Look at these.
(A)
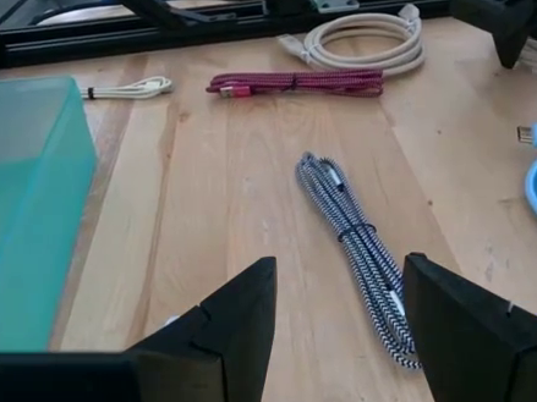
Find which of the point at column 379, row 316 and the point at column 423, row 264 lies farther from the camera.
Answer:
the point at column 379, row 316
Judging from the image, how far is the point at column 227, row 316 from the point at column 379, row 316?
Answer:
16.0 centimetres
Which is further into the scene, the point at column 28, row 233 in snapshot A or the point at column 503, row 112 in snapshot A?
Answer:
the point at column 503, row 112 in snapshot A
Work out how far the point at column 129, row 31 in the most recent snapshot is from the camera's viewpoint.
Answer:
48.5 centimetres
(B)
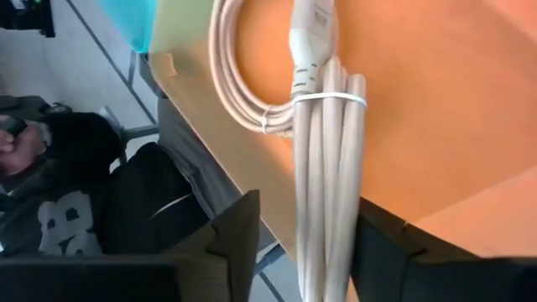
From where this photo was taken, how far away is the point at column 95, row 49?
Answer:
219.7 centimetres
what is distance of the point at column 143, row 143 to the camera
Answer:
87.4 centimetres
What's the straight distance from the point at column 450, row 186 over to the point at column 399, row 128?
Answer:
4.9 centimetres
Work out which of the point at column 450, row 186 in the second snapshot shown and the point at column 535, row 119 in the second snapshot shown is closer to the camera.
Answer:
the point at column 535, row 119 in the second snapshot shown
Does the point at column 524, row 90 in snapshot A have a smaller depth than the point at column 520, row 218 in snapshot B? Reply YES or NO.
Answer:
NO
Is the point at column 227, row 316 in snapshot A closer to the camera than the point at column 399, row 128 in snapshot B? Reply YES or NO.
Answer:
YES
